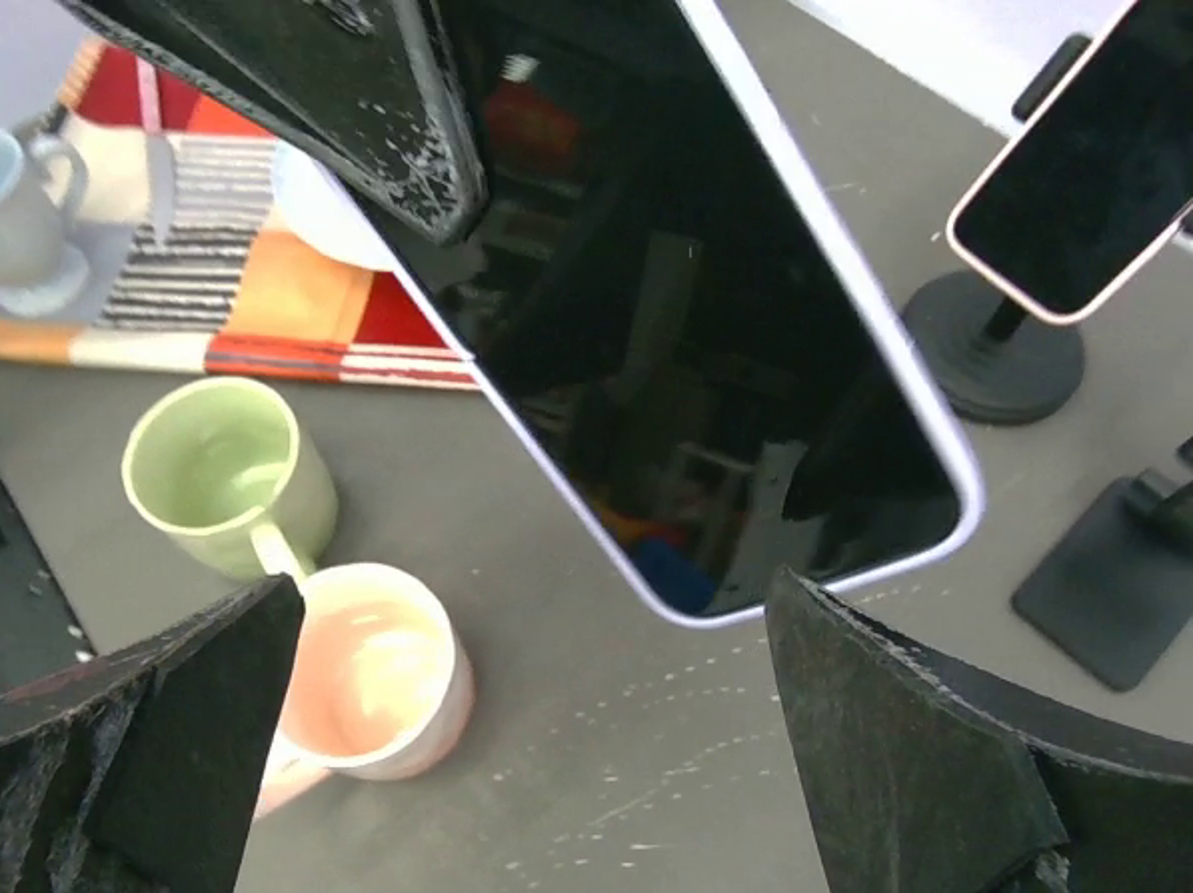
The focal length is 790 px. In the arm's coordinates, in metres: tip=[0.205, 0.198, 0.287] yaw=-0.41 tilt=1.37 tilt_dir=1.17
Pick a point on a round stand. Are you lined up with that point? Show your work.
Round stand: at (1014, 380)
Going straight down, the gripper lands at: (554, 788)
Error right in the image ≈ 0.277 m
Error up in the image ≈ 0.225 m
Image right, in the arm's axes = (cos(yaw), sin(yaw)) = (cos(-0.41), sin(-0.41)) = (0.917, -0.399)
Image up, in the arm's axes = (-sin(yaw), cos(yaw)) = (0.399, 0.917)
Move = error right × image right + error up × image up = 0.277 × (0.917, -0.399) + 0.225 × (0.399, 0.917) = (0.344, 0.096) m
New position = tip + move = (0.205, 0.198) + (0.344, 0.096) = (0.549, 0.294) m
Distance to move = √(0.344² + 0.096²) = 0.357 m
Lined up (within 0.02 m)? 0.357 ≥ 0.02, so no
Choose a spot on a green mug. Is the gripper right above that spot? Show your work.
Green mug: at (226, 474)
Going straight down, the gripper lands at: (554, 788)
Error right in the image ≈ -0.188 m
Error up in the image ≈ 0.168 m
Image right, in the arm's axes = (cos(yaw), sin(yaw)) = (cos(-0.41), sin(-0.41)) = (0.917, -0.399)
Image up, in the arm's axes = (-sin(yaw), cos(yaw)) = (0.399, 0.917)
Move = error right × image right + error up × image up = -0.188 × (0.917, -0.399) + 0.168 × (0.399, 0.917) = (-0.105, 0.229) m
New position = tip + move = (0.205, 0.198) + (-0.105, 0.229) = (0.100, 0.427) m
Distance to move = √((-0.105)² + 0.229²) = 0.252 m
Lined up (within 0.02 m)? 0.252 ≥ 0.02, so no
